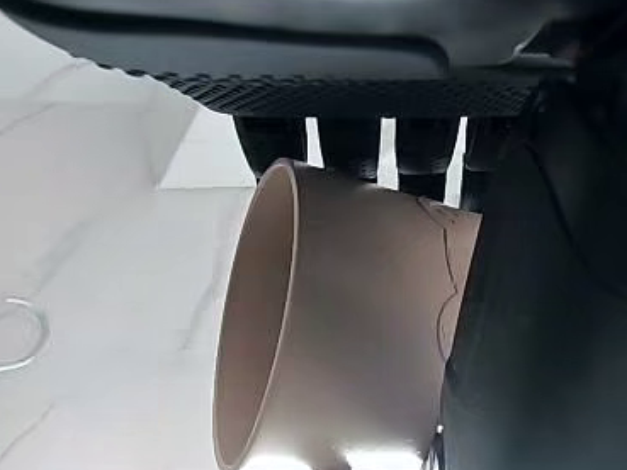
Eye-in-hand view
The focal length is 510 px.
[INFO] farther object (point column 602, row 409 | point column 282, row 465): Point column 282, row 465
[INFO] point column 512, row 189 vs point column 420, row 104 nearer camera: Point column 512, row 189
[INFO] depth offset point column 422, row 440 relative to point column 252, row 78: 2.8 centimetres
[INFO] point column 298, row 464 distance from lens: 10.8 centimetres
